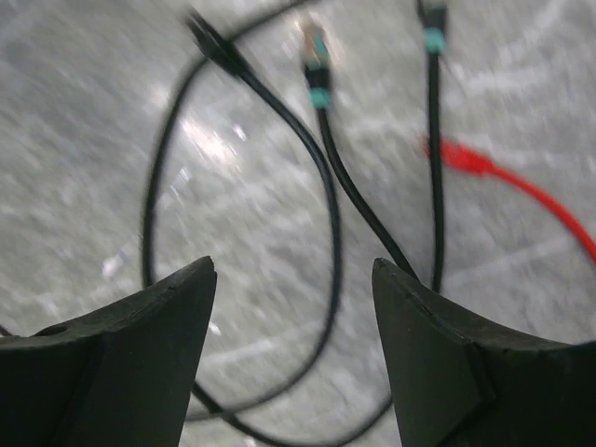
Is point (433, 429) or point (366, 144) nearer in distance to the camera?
point (433, 429)

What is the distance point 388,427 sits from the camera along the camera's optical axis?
0.27 metres

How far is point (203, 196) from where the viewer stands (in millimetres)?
240

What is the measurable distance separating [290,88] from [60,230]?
19.4cm

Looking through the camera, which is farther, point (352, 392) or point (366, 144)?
point (352, 392)

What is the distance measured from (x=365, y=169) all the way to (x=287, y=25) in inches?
3.64

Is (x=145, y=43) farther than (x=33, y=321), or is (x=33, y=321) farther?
(x=33, y=321)

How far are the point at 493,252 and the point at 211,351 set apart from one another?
208 mm

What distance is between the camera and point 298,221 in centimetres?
23.6

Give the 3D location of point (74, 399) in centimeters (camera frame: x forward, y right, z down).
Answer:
(6.2, -3.9, 3.0)

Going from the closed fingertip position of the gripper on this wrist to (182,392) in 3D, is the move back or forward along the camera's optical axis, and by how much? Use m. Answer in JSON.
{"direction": "back", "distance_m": 0.038}

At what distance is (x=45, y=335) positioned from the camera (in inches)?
2.84

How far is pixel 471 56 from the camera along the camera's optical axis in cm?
19.6

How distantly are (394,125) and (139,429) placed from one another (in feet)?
0.62

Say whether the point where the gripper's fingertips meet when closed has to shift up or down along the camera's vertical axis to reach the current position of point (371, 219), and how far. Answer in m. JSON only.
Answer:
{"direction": "up", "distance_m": 0.020}

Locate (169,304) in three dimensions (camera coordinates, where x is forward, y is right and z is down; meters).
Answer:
(0.100, -0.037, 0.023)

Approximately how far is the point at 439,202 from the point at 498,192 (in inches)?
1.40

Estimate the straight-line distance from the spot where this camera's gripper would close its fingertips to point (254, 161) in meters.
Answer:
0.10

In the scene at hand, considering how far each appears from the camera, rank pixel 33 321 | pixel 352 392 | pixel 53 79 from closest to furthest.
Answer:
1. pixel 53 79
2. pixel 352 392
3. pixel 33 321

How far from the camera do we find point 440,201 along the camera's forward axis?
8.51 inches

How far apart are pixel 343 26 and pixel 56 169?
8.25 inches

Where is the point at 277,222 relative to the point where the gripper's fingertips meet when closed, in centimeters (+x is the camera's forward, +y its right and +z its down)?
(8.9, -1.2, -1.8)

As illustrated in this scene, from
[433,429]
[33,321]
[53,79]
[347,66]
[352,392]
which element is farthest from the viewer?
[33,321]

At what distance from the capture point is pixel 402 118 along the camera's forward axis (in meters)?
0.21

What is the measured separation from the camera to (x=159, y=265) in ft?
0.85

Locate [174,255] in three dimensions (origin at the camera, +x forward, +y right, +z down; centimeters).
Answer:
(25.5, -9.1, 2.4)

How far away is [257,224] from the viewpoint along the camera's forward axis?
9.46 inches
